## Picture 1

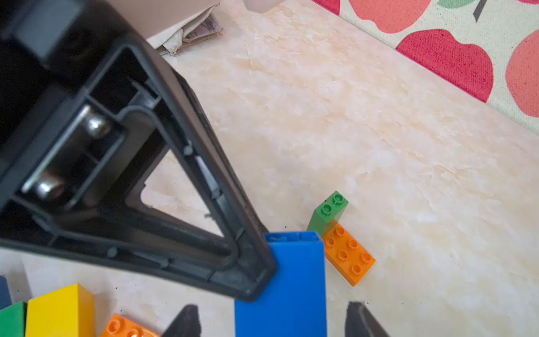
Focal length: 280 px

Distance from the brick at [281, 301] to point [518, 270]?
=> 332 millimeters
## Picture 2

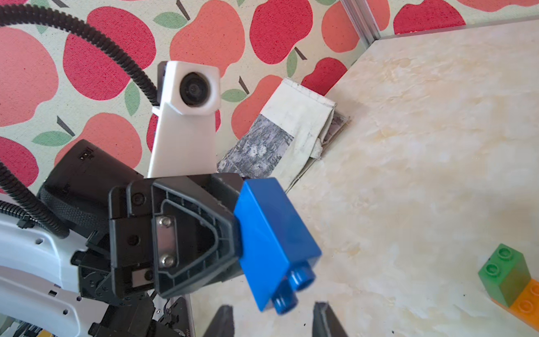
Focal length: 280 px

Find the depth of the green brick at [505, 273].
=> 212 millimeters
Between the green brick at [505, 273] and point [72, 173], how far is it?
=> 323 millimeters
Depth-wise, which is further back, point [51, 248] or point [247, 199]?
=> Point [51, 248]
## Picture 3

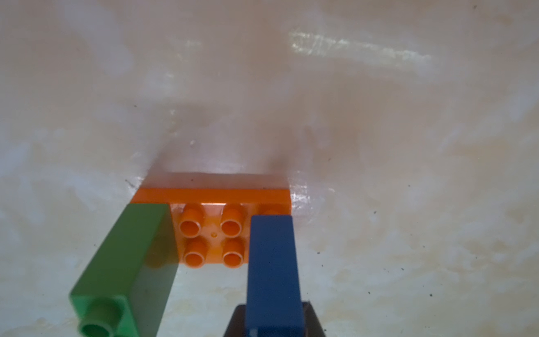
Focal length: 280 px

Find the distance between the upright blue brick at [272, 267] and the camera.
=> 85 millimeters
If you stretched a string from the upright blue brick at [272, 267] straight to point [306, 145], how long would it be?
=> 48 millimeters
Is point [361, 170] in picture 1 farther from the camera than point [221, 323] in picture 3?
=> Yes
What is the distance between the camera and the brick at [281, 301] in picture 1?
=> 89 millimeters
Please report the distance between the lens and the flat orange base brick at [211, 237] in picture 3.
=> 112 millimeters
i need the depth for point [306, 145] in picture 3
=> 112 millimeters
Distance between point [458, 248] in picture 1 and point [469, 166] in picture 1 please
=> 131 millimeters
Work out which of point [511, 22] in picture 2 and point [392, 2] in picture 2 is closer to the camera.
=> Point [511, 22] in picture 2
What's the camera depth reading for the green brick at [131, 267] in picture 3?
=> 81 millimeters
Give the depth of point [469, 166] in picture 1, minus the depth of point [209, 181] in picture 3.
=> 253 millimeters
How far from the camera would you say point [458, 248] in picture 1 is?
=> 297 millimeters
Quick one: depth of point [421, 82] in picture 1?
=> 476 millimeters
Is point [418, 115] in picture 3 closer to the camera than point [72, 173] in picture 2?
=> Yes
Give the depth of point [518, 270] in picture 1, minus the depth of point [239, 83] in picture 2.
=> -395 millimeters
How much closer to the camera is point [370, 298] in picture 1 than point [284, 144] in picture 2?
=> 314 millimeters
